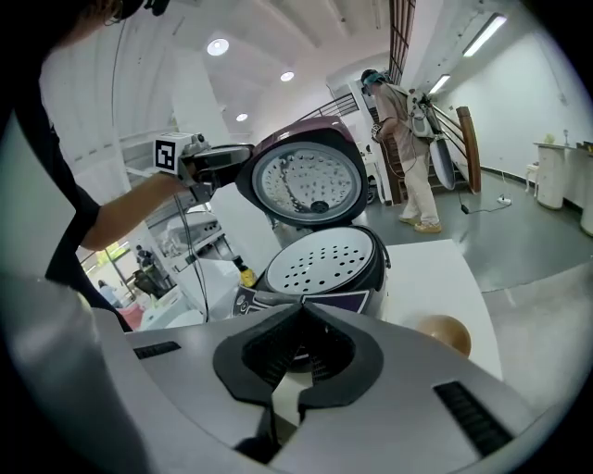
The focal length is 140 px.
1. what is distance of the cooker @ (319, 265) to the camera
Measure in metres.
0.328 m.
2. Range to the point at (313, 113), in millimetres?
5008 mm.
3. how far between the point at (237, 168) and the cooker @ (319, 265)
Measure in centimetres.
28.9 cm.
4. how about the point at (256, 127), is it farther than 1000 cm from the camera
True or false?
False.
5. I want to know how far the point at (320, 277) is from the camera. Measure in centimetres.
28.8 cm.
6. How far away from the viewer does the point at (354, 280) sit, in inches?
7.4 in.
